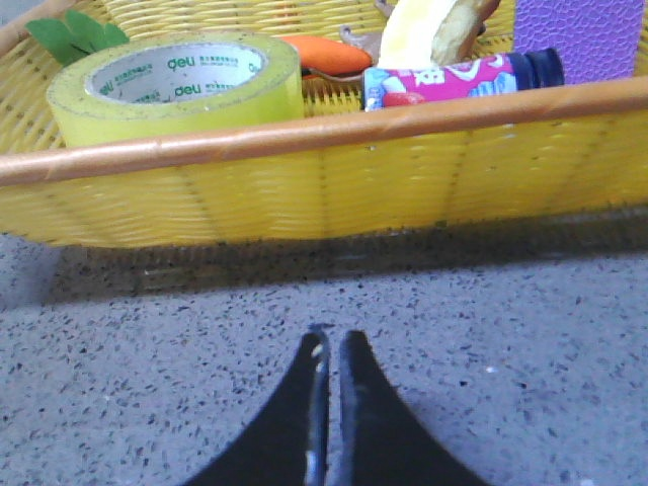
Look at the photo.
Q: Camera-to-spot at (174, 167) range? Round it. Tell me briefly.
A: Approximately 0.15 m.
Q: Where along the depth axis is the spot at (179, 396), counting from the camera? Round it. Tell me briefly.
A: I'd estimate 0.16 m.
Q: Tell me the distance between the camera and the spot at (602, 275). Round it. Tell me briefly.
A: Close to 0.19 m.
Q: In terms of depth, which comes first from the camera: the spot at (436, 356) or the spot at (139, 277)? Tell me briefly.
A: Should be the spot at (436, 356).
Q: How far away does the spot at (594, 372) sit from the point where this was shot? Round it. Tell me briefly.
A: Approximately 0.16 m.
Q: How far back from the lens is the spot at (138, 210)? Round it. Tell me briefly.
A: Around 0.17 m.
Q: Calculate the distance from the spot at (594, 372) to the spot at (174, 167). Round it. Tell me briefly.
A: It's about 0.14 m.
